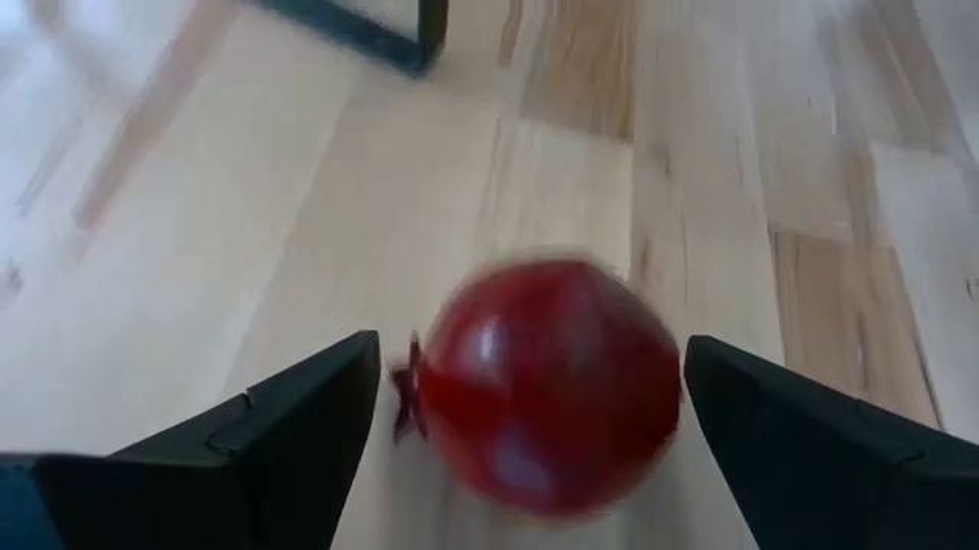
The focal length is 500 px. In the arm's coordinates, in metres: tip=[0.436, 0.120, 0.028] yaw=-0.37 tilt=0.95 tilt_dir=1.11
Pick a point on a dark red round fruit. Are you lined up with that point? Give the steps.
Dark red round fruit: at (552, 381)
Spot straight below the gripper: (538, 365)
Offset right in the image ≈ -0.004 m
Offset up in the image ≈ -0.017 m
Image right, in the arm's axes = (cos(yaw), sin(yaw)) = (cos(-0.37), sin(-0.37)) = (0.932, -0.362)
Image up, in the arm's axes = (-sin(yaw), cos(yaw)) = (0.362, 0.932)
Move = offset right × image right + offset up × image up = -0.004 × (0.932, -0.362) + (-0.017) × (0.362, 0.932) = (-0.010, -0.014) m
New position = tip + move = (0.436, 0.120) + (-0.010, -0.014) = (0.426, 0.106) m
Length of the move = √((-0.010)² + (-0.014)²) = 0.017 m
Lined up (within 0.02 m)? 0.017 < 0.02, so yes
